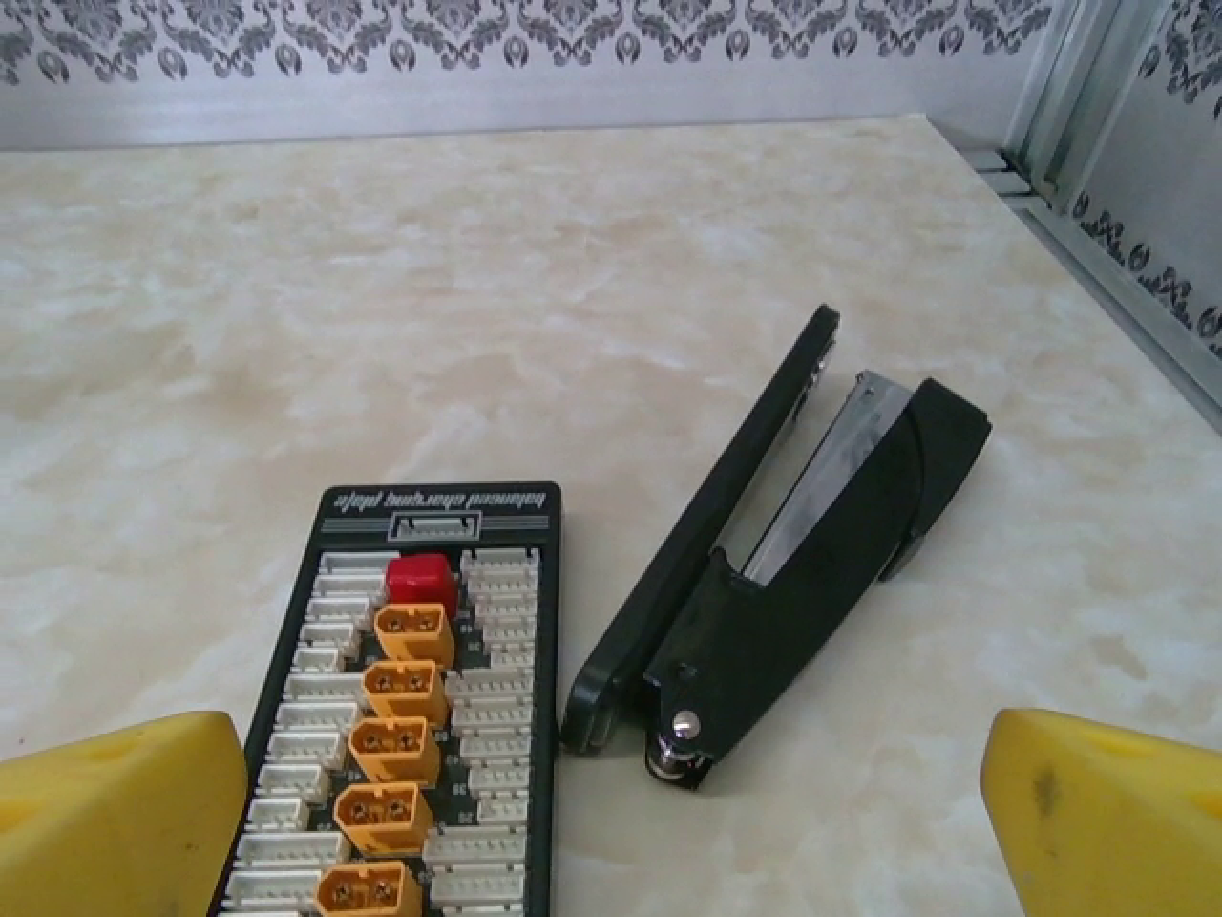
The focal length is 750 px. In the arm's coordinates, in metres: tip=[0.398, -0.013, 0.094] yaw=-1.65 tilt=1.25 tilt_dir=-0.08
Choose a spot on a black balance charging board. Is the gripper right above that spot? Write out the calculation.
Black balance charging board: at (422, 726)
Where the gripper would land: below the picture
Gap right in the picture ≈ -0.041 m
Gap up in the picture ≈ 0.031 m
Picture right, in the arm's axes = (cos(yaw), sin(yaw)) = (cos(-1.65), sin(-1.65)) = (-0.079, -0.997)
Picture up, in the arm's axes = (-sin(yaw), cos(yaw)) = (0.997, -0.079)
Move = gap right × picture right + gap up × picture up = -0.041 × (-0.079, -0.997) + 0.031 × (0.997, -0.079) = (0.034, 0.038) m
New position = tip + move = (0.398, -0.013) + (0.034, 0.038) = (0.432, 0.025) m
Length of the move = √(0.034² + 0.038²) = 0.051 m
Lined up (within 0.02 m)? 0.051 ≥ 0.02, so no
